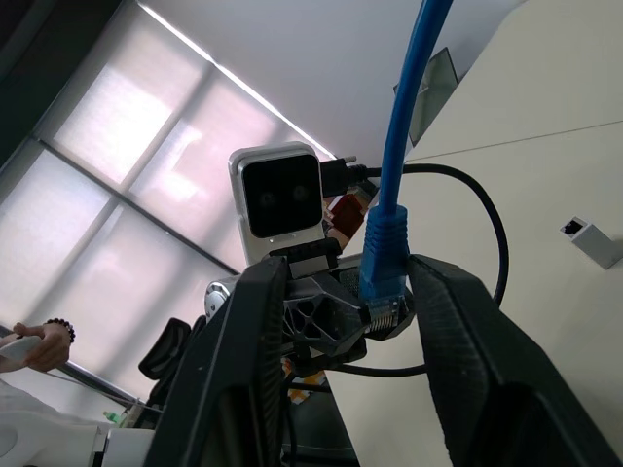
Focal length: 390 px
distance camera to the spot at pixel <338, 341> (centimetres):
14.0
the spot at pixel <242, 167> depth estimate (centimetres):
18.5
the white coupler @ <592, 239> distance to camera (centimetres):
24.1
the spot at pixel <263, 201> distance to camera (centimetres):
19.3
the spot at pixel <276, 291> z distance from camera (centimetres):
8.1
